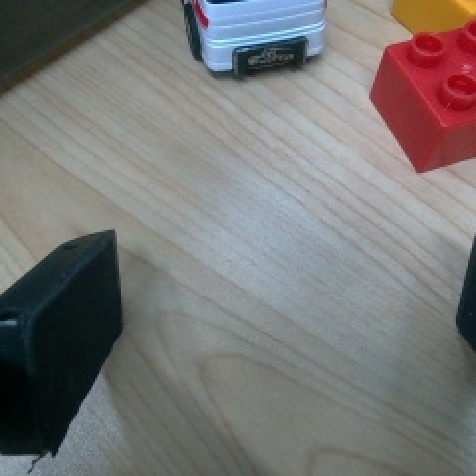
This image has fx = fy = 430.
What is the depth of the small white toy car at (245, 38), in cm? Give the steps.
True size ≈ 4.2 cm
Opposite edges: (189, 38), (324, 38)
Apparent size = 324 - 189 = 135 px
Distance = focal length · true size / apparent size = 430 · 4.2 / 135 = 13.4 cm
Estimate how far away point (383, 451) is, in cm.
8.9
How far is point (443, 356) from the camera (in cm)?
9.7
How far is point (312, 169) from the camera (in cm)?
12.2
